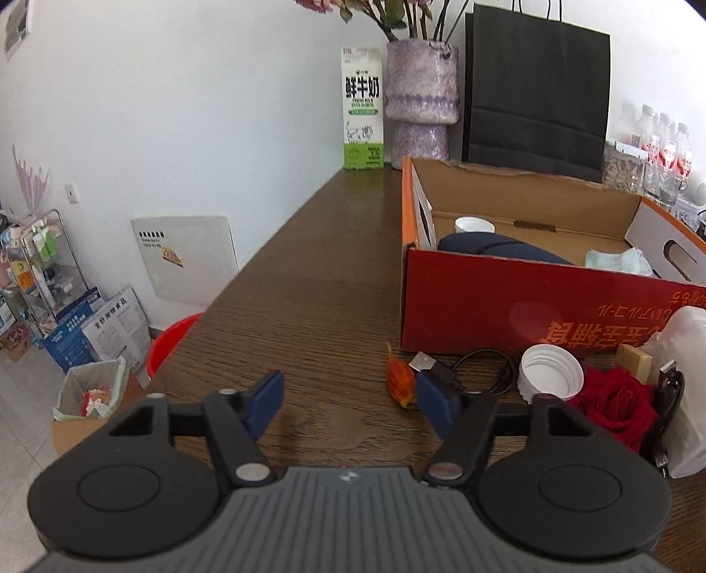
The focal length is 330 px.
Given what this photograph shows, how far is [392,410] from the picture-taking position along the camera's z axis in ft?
0.547

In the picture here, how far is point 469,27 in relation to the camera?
0.390 meters

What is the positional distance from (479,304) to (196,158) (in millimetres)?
835

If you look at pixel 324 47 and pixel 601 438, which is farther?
pixel 324 47

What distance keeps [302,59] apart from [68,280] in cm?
142.8

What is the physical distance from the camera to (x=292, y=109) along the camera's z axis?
0.631 meters

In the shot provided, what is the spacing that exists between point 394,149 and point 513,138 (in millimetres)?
217

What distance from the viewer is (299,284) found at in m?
0.269

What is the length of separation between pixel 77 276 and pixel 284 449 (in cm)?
162.6

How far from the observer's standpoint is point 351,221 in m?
0.371

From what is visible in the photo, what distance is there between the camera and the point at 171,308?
112.6cm

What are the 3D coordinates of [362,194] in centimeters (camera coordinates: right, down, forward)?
(1.8, -14.2, 45.2)

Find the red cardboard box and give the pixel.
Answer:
(508, 300)

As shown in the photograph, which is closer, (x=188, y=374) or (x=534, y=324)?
(x=534, y=324)

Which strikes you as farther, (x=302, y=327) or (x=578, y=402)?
(x=302, y=327)

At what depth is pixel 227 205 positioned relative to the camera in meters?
0.812

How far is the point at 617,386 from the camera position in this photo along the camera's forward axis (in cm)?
12.3

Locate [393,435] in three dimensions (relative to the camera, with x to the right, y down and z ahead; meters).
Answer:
(0.021, 0.070, 0.154)

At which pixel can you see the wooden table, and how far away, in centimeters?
[309,265], 29.4 centimeters
